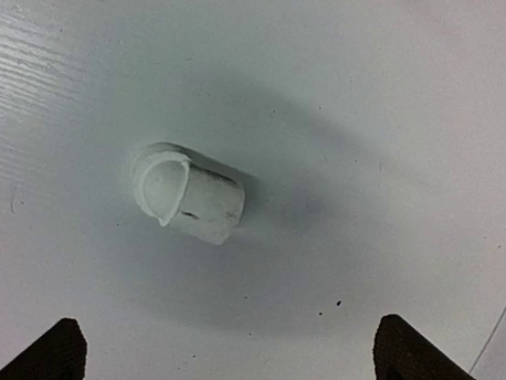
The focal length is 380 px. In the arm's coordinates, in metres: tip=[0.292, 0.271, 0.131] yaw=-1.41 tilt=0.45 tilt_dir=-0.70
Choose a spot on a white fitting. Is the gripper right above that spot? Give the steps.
White fitting: pixel (190, 199)
Where the gripper would land: (173, 231)
Gap right in the image ~ 0.007 m
Gap up in the image ~ 0.015 m
Image right, in the arm's axes = (cos(yaw), sin(yaw)) = (cos(-1.41), sin(-1.41)) = (0.160, -0.987)
Image up, in the arm's axes = (-sin(yaw), cos(yaw)) = (0.987, 0.160)
Move = gap right * image right + gap up * image up = 0.007 * (0.160, -0.987) + 0.015 * (0.987, 0.160) = (0.016, -0.005) m
New position = tip + move = (0.292, 0.271) + (0.016, -0.005) = (0.308, 0.266) m
Distance to move = sqrt(0.016**2 + (-0.005)**2) = 0.017 m
Lined up (within 0.02 m)? 0.017 < 0.02, so yes
